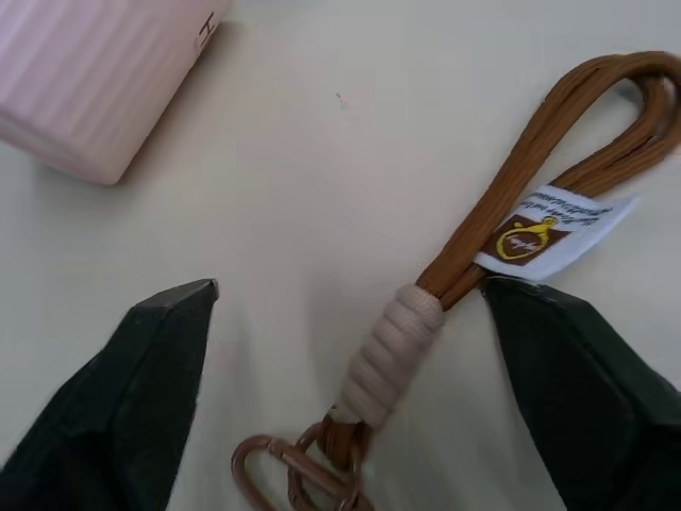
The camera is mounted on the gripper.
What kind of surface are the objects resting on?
They are resting on a plain, whitish, smooth surface.
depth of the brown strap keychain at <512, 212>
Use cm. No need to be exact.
Its depth is about 10 centimetres.
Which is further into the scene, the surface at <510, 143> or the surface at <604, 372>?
The surface at <510, 143>, it's more distant.
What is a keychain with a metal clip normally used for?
It is used to hold keys together or clip them to something such as a bag.
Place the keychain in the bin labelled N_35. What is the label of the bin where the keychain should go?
N_35
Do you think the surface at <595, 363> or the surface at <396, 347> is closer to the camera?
I'd say the surface at <595, 363>.
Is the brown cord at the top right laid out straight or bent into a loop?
Bent into a loop
